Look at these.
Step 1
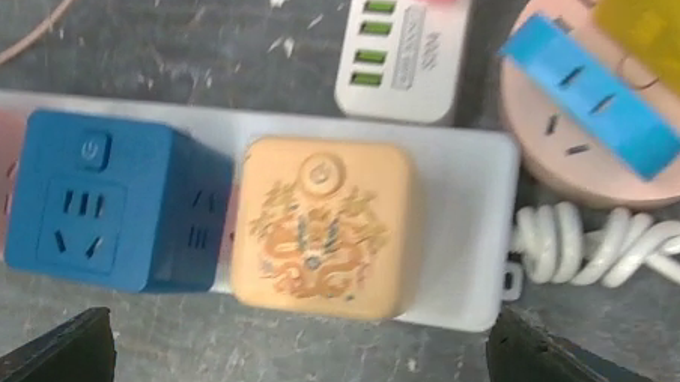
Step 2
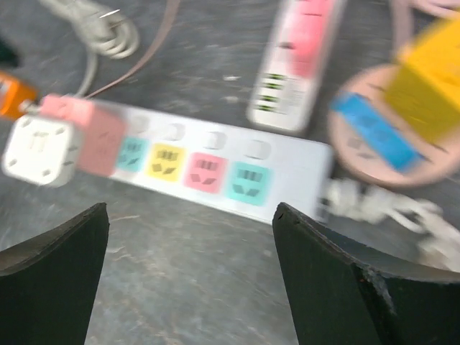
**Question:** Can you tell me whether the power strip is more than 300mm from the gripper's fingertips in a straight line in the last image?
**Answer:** No

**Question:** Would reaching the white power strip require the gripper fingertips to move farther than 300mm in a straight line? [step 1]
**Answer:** No

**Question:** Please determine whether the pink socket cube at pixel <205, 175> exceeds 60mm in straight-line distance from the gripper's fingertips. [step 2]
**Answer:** Yes

